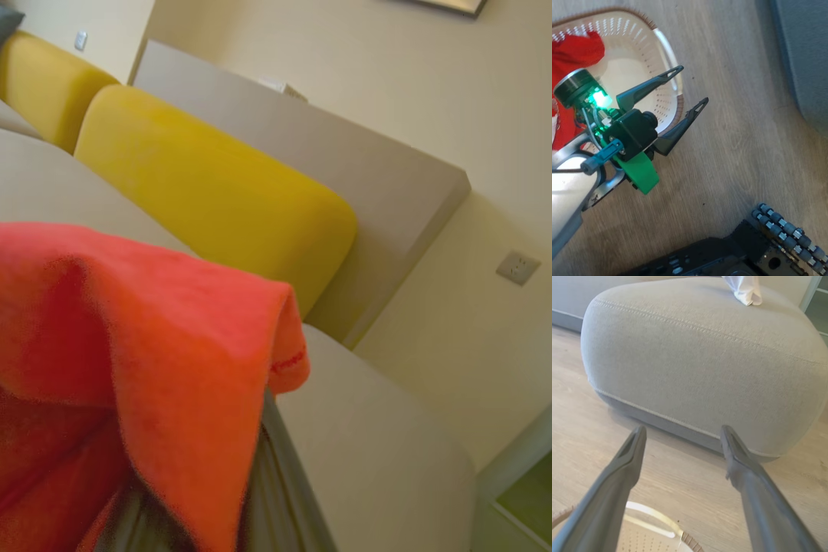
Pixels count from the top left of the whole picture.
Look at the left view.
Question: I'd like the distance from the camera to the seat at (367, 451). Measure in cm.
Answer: Looks like 61.3 cm.

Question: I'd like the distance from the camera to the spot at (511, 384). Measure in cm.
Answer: Looks like 130.3 cm.

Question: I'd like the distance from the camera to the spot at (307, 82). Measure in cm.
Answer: Looks like 161.6 cm.

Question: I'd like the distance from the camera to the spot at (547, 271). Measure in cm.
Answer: Looks like 126.6 cm.

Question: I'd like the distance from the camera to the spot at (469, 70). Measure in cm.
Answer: Looks like 135.6 cm.

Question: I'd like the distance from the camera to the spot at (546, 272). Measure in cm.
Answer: Looks like 126.7 cm.

